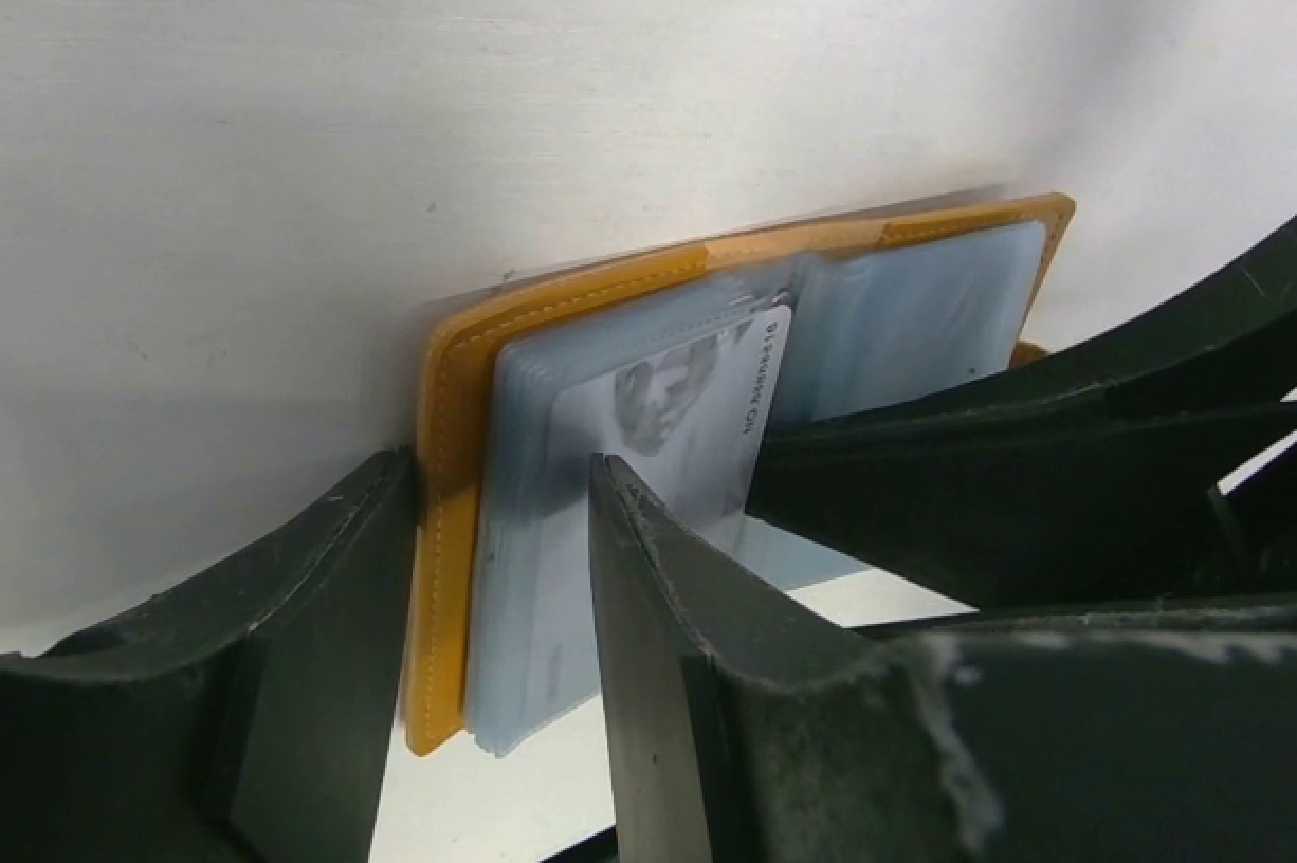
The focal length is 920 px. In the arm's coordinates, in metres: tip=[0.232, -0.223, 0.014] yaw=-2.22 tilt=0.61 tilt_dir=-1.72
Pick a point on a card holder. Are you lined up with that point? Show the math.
Card holder: at (559, 297)
Where the gripper would land, going straight down: (501, 467)
Offset right in the picture ≈ 0.015 m
Offset up in the picture ≈ 0.025 m
Picture right, in the arm's axes = (cos(yaw), sin(yaw)) = (cos(-2.22), sin(-2.22)) = (-0.605, -0.797)
Picture up, in the arm's axes = (-sin(yaw), cos(yaw)) = (0.797, -0.605)
Move = offset right × picture right + offset up × picture up = 0.015 × (-0.605, -0.797) + 0.025 × (0.797, -0.605) = (0.011, -0.027) m
Goal = tip + move = (0.232, -0.223) + (0.011, -0.027) = (0.243, -0.250) m
Length of the move = √(0.011² + (-0.027)²) = 0.029 m
Lined up (within 0.02 m)? 0.029 ≥ 0.02, so no
